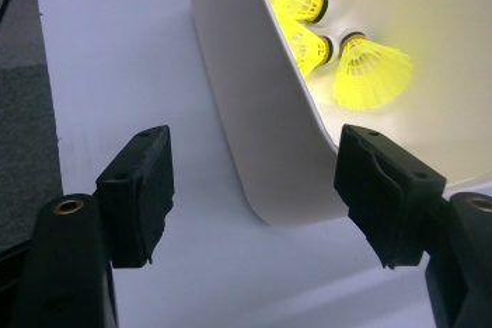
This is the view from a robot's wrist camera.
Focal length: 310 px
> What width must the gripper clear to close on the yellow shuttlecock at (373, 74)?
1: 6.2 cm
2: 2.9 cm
1
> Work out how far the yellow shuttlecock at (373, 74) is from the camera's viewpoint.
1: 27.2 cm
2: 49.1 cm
1
